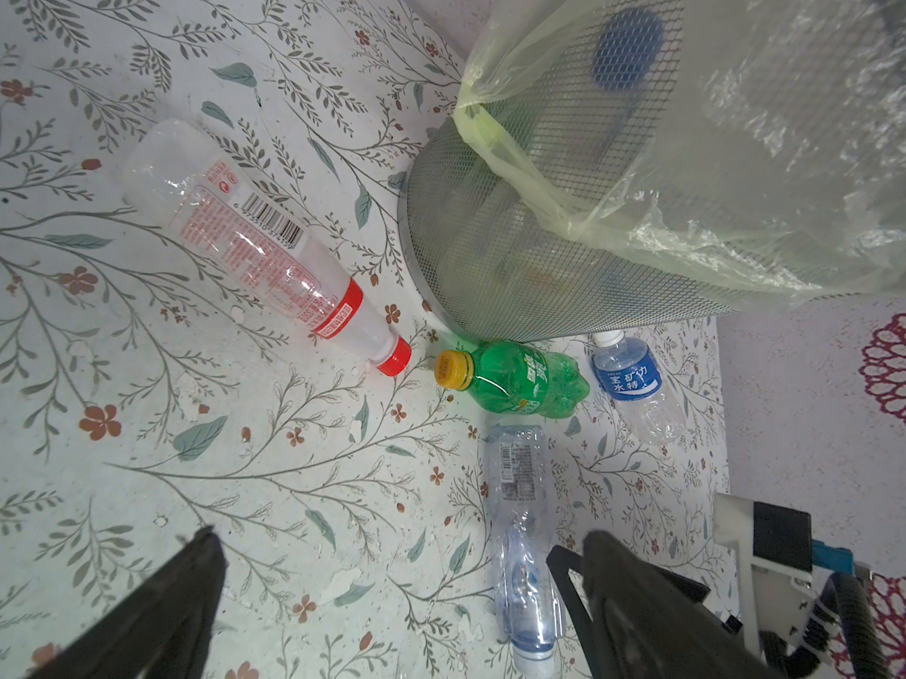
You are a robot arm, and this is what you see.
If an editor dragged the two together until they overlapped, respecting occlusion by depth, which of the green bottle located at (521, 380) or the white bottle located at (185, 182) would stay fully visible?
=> the white bottle
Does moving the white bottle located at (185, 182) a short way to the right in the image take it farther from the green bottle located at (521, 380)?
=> no
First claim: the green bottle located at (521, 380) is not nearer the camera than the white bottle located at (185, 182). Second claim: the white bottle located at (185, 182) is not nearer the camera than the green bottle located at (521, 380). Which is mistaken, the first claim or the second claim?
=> the second claim
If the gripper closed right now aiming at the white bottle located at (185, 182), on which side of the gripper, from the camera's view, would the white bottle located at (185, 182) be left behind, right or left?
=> left
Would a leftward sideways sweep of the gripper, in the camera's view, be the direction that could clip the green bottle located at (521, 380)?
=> no
